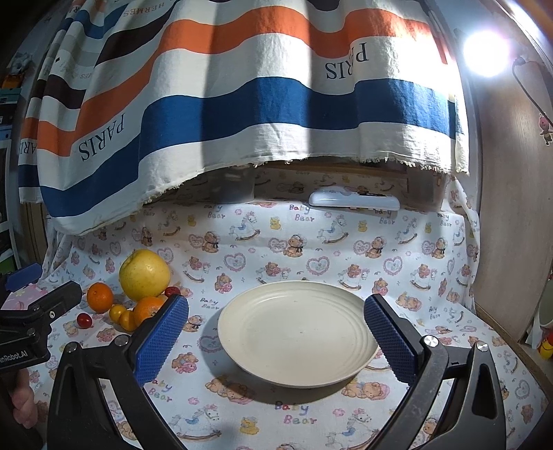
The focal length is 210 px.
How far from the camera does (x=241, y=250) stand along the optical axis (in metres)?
0.327

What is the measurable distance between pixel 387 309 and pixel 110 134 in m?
0.423

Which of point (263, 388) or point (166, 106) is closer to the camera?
point (263, 388)

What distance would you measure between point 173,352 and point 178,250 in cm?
18.3

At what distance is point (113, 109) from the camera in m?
0.237

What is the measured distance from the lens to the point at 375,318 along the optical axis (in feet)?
0.295

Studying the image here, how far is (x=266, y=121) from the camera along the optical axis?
0.223m

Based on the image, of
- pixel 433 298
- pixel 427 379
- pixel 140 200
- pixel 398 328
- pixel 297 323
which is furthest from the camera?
pixel 433 298

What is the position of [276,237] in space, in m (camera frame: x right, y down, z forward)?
(0.000, 0.006, 0.315)

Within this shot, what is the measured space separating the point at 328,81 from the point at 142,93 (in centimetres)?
29.9

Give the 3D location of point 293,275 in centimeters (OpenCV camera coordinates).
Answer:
(2.7, 6.6, 33.2)

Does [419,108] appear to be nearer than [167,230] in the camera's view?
Yes

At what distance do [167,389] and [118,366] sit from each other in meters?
0.159

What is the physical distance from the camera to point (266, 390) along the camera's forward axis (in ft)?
0.528

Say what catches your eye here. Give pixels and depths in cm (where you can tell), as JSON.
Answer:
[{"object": "empty cream plate", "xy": [297, 332], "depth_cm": 23.9}, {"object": "apple", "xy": [144, 274], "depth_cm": 25.3}, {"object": "bright lamp", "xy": [486, 52]}, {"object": "white remote", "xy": [354, 200], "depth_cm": 28.8}, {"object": "wooden wall", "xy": [512, 208]}]

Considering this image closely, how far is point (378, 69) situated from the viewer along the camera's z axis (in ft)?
0.637

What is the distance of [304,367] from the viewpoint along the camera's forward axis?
187mm

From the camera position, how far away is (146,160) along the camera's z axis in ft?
0.648
